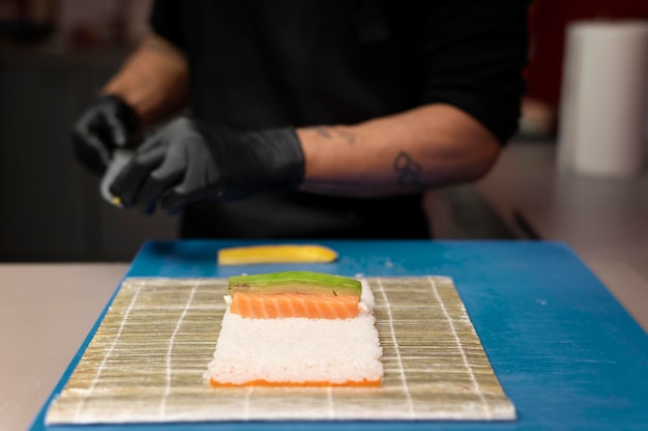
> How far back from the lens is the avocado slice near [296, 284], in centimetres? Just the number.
99.0
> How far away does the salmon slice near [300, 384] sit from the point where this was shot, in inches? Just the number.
34.9
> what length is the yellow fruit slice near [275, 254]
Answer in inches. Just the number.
4.2
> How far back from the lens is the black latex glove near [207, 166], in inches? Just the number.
44.5
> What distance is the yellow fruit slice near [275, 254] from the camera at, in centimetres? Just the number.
114.8
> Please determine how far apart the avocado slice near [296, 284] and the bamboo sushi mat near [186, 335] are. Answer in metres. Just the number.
0.093
